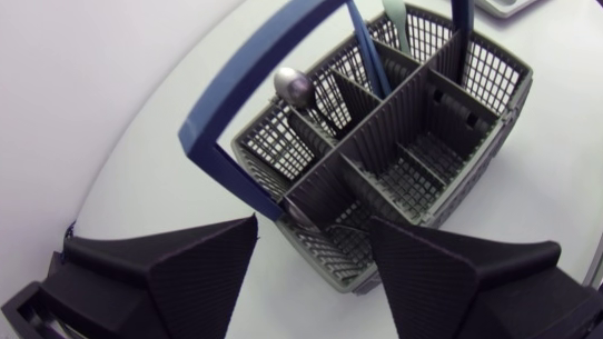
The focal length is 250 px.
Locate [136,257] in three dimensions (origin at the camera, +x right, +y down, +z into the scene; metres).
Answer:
(-0.038, 0.021, 0.046)

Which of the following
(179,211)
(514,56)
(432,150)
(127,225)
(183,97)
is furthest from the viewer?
(183,97)

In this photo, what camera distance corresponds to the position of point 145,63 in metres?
0.521

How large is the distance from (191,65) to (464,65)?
0.567m

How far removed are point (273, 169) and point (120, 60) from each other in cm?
55.1

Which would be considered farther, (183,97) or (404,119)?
(183,97)

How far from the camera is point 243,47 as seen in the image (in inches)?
3.41

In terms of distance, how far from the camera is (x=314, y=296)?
0.247m

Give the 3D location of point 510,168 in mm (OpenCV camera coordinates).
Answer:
(228, 2, 208)

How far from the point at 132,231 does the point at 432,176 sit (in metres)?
0.502

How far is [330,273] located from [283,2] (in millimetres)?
571

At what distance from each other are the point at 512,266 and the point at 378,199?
130 mm

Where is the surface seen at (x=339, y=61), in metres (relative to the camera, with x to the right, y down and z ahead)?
(0.034, -0.096, 0.208)

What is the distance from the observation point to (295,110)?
0.204 m

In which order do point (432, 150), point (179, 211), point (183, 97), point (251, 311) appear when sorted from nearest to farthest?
point (432, 150), point (251, 311), point (179, 211), point (183, 97)

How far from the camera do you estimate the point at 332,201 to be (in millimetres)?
214

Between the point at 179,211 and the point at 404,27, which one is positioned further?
the point at 179,211

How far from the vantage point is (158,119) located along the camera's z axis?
50.1cm

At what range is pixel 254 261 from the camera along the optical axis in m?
0.288

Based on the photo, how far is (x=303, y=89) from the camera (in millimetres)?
198

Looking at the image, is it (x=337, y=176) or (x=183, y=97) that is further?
(x=183, y=97)

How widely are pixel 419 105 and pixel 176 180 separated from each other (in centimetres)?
38.4

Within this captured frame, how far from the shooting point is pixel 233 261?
83 mm
